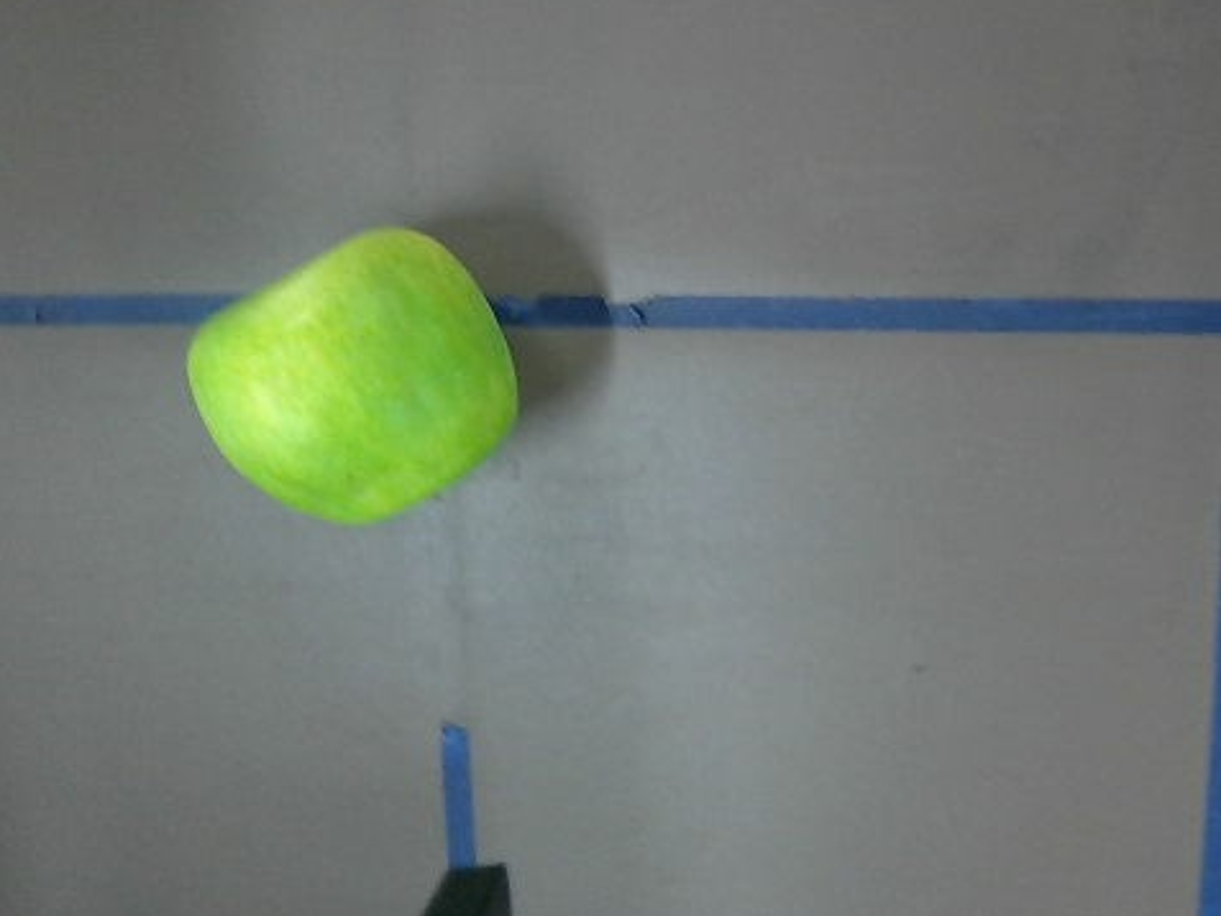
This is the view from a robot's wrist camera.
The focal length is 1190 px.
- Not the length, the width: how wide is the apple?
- 0.077 m
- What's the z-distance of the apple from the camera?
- 0.297 m
